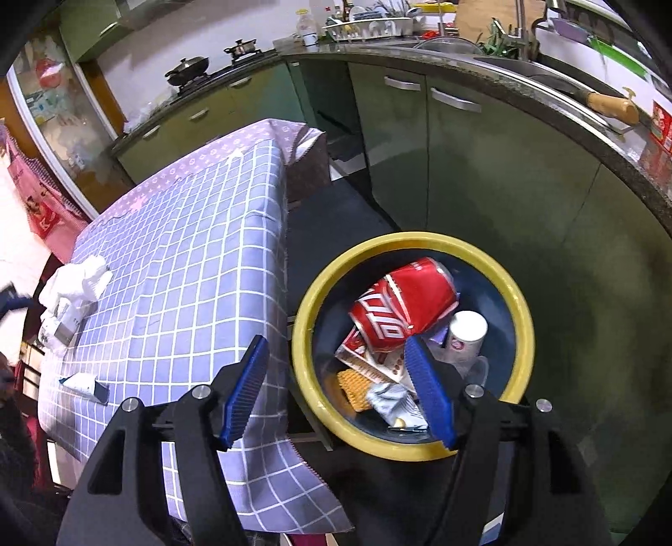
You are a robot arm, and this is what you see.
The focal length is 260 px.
### Give me the depth of the point at [377, 145]. Use meters. A rough figure will do. Digits only.
0.85

### Tell me how far into the scene the point at [448, 248] sits, measured from the camera. Use meters. A rough figure will do. Digits only.
0.27

### What's the distance to the point at [149, 350] from the camera position in meters? A rough figure will do. Digits only.
0.22

### Could you estimate how far the point at [454, 340] is from the camera in meters? A rough figure will do. Digits only.
0.27

### Is the camera more than 0.17 m away from the point at [212, 159]?
Yes.

### Report the depth value at the point at [298, 102]. Use meters. A rough figure will do. Digits only.
1.45

### How much is the distance from the point at [212, 159] to the point at [454, 340] in meters? A rough figure will do. Digits only.
0.50

